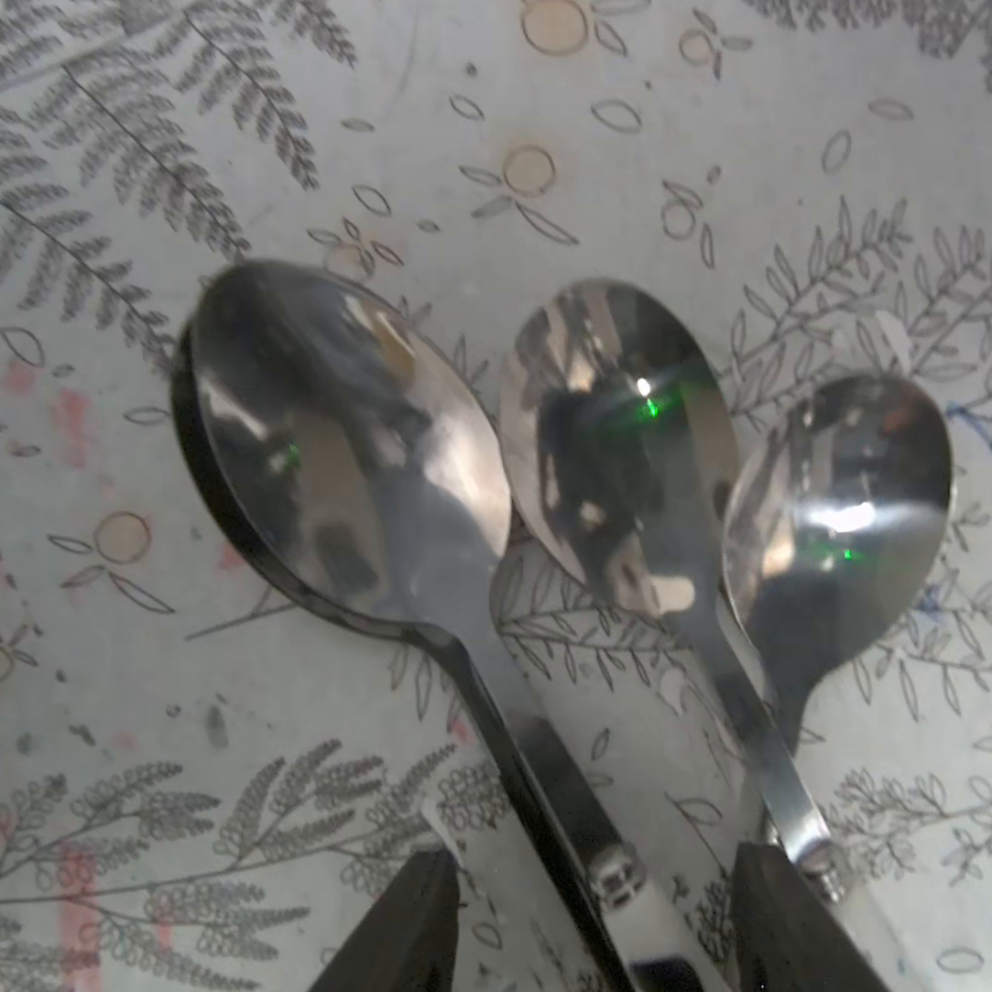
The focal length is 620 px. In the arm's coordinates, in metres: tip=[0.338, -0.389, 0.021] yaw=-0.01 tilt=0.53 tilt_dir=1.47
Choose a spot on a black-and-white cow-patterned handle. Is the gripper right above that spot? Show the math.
Black-and-white cow-patterned handle: pixel (682, 990)
Going straight down, the gripper lands at: (587, 873)
Offset right in the picture ≈ 0.014 m
Offset up in the picture ≈ -0.013 m
Picture right, in the arm's axes = (cos(yaw), sin(yaw)) = (cos(-0.01), sin(-0.01)) = (1.000, -0.010)
Picture up, in the arm's axes = (-sin(yaw), cos(yaw)) = (0.010, 1.000)
Move = offset right · picture right + offset up · picture up = 0.014 · (1.000, -0.010) + (-0.013) · (0.010, 1.000) = (0.014, -0.013) m
Goal = tip + move = (0.338, -0.389) + (0.014, -0.013) = (0.352, -0.402) m
Length of the move = √(0.014² + (-0.013)²) = 0.019 m
Lined up (within 0.02 m)? 0.019 < 0.02, so yes
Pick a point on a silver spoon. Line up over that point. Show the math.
Silver spoon: pixel (835, 525)
Going straight down, the gripper lands at: (587, 873)
Offset right in the picture ≈ 0.037 m
Offset up in the picture ≈ 0.050 m
Picture right, in the arm's axes = (cos(yaw), sin(yaw)) = (cos(-0.01), sin(-0.01)) = (1.000, -0.010)
Picture up, in the arm's axes = (-sin(yaw), cos(yaw)) = (0.010, 1.000)
Move = offset right · picture right + offset up · picture up = 0.037 · (1.000, -0.010) + 0.050 · (0.010, 1.000) = (0.037, 0.050) m
Goal = tip + move = (0.338, -0.389) + (0.037, 0.050) = (0.375, -0.339) m
Length of the move = √(0.037² + 0.050²) = 0.062 m
Lined up to begin with (within 0.02 m)? 0.062 ≥ 0.02, so no
